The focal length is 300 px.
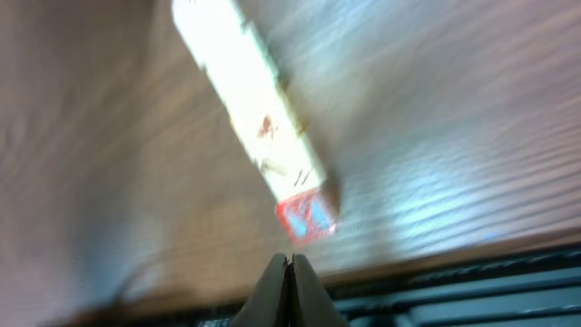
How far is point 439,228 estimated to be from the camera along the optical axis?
192 mm

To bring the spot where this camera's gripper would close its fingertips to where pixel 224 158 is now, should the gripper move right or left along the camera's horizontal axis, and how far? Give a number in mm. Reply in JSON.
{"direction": "left", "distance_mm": 45}

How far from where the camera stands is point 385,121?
17.7 cm

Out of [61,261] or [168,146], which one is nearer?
[168,146]

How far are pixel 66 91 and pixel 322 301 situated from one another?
0.251 meters

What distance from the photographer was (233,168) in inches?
8.35

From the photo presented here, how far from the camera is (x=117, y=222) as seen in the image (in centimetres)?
25.7

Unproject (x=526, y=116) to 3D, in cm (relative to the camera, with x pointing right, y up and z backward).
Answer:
(13.1, 2.5, -15.9)

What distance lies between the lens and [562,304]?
17.5 centimetres

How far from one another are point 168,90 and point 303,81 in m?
0.095

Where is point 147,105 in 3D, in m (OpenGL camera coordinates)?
(-0.101, 0.041, -0.211)

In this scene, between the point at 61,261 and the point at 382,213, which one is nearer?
the point at 382,213

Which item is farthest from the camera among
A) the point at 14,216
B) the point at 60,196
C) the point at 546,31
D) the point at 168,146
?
the point at 14,216

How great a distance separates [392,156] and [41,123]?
10.80 inches

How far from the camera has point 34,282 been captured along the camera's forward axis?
31.7 centimetres

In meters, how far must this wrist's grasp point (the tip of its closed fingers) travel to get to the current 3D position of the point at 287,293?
0.020

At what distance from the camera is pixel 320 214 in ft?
0.614

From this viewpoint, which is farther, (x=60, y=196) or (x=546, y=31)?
(x=60, y=196)

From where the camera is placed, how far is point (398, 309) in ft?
0.661

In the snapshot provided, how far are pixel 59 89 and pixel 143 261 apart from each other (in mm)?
158

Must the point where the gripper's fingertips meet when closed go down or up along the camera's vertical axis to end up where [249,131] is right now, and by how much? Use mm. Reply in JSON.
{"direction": "up", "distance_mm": 54}

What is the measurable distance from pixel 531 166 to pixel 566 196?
27 millimetres

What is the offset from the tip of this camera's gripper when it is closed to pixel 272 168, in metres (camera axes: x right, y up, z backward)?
(-0.009, 0.031, -0.089)

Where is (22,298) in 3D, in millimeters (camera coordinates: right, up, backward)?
(-302, -155, -333)

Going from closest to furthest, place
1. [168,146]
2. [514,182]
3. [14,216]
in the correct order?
[514,182]
[168,146]
[14,216]

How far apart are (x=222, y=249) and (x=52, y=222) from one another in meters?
0.176

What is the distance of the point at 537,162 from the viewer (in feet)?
0.543
